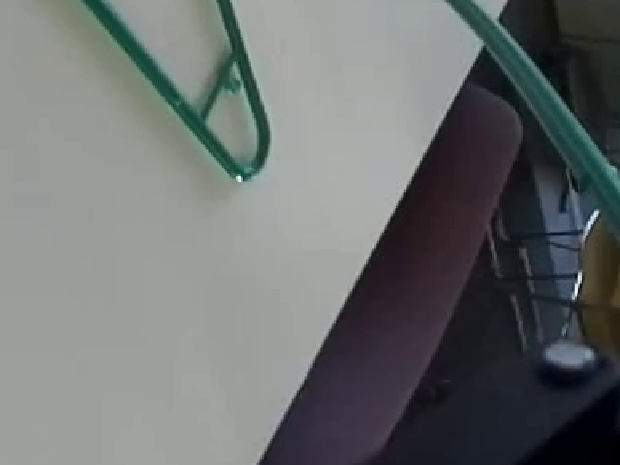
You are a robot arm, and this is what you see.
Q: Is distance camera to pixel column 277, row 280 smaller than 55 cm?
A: No.
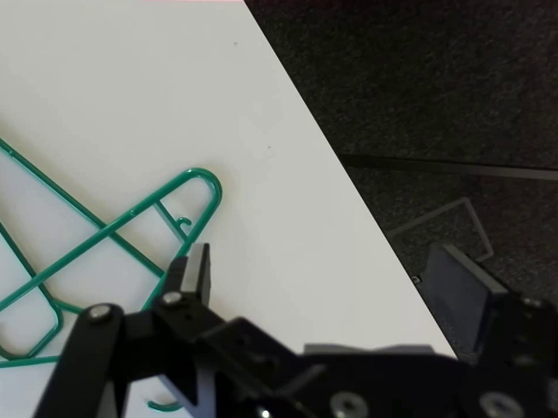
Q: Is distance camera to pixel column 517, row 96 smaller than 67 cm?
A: No.
